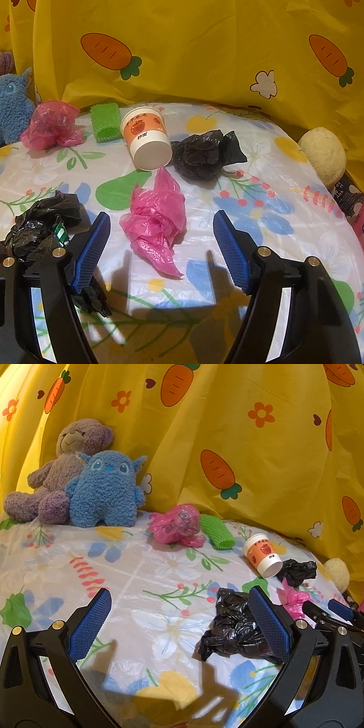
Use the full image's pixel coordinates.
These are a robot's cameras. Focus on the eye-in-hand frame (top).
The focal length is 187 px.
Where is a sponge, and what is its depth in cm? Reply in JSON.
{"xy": [105, 124], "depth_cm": 32.4}
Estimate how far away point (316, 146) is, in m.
0.293
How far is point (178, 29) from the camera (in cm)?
27.6
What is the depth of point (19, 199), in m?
0.218
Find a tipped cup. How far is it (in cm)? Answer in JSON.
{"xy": [147, 141], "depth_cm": 23.4}
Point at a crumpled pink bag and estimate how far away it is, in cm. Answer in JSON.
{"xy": [155, 225], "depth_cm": 14.5}
